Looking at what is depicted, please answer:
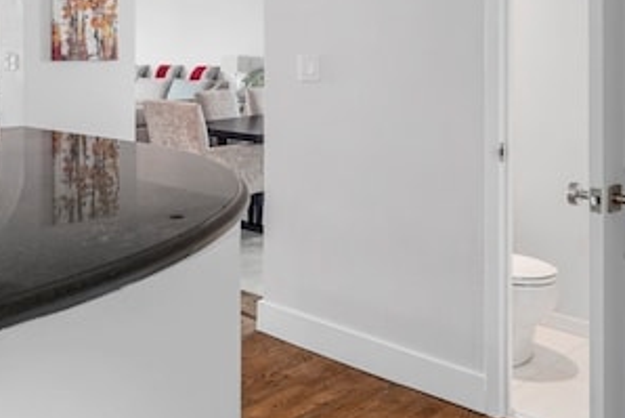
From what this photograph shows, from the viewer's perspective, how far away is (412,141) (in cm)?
306

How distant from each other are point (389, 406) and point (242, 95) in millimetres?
5135

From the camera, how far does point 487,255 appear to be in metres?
2.89

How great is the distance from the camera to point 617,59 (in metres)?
1.90

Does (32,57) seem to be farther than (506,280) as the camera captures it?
Yes

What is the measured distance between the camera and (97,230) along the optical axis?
1.18m

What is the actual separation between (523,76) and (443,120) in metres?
0.96

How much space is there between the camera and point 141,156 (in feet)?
6.55

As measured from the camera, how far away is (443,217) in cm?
301

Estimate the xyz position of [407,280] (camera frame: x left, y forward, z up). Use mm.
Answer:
(-355, 3162, -261)

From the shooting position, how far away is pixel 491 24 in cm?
274

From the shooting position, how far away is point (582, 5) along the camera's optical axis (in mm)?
3477

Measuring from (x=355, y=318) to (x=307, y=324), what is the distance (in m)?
0.27

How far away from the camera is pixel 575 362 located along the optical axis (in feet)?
11.4

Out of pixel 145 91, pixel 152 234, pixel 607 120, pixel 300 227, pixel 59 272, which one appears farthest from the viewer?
pixel 145 91

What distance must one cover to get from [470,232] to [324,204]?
0.71 m

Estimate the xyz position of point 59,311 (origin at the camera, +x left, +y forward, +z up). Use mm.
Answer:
(303, 976, -122)

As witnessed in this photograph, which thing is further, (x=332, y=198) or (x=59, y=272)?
(x=332, y=198)

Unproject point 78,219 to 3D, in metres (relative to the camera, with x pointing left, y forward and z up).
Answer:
(0.36, 1.25, -0.02)

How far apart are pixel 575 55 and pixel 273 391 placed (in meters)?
1.89

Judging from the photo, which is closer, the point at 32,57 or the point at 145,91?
the point at 32,57

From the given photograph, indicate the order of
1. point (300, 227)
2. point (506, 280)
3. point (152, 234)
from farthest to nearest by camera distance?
point (300, 227)
point (506, 280)
point (152, 234)

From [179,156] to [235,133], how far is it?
10.7 feet
